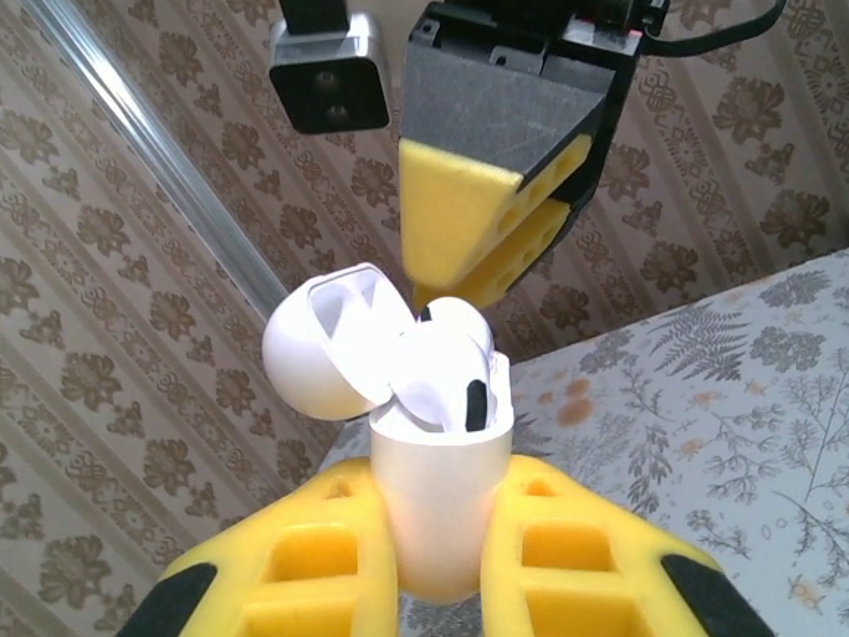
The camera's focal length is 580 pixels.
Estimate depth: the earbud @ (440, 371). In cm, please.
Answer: 8
